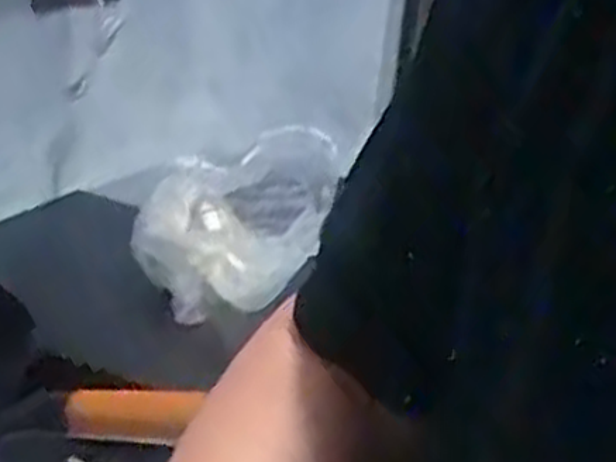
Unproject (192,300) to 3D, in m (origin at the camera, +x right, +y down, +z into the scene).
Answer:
(-0.105, 0.063, 0.919)

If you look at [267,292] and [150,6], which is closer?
[267,292]

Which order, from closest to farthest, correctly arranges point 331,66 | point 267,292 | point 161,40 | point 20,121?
point 267,292 < point 20,121 < point 161,40 < point 331,66

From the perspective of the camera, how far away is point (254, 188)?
38.86 inches

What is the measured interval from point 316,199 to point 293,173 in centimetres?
3.4

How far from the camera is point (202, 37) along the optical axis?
1.478m

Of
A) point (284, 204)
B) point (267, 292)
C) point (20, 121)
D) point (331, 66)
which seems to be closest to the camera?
point (267, 292)

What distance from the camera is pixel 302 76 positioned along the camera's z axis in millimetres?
1599

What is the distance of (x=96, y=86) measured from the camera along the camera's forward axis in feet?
4.462

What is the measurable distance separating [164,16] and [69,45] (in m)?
0.201

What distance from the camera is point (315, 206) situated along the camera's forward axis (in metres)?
1.007

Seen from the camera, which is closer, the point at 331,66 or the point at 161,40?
the point at 161,40

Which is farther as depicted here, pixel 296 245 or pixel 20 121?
pixel 20 121

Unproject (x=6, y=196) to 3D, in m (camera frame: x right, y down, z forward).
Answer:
(-0.391, -0.045, 1.300)

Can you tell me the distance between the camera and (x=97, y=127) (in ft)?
4.586

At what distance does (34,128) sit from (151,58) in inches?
9.97

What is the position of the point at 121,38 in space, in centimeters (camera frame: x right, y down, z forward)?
(-24.8, -25.7, 134.4)

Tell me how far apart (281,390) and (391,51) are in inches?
45.89

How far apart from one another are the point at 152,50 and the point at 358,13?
1.139 feet

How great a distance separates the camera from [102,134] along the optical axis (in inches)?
55.20

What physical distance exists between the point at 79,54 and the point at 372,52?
22.05 inches

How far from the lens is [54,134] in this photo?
1.332 metres

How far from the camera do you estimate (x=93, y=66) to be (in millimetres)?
1279
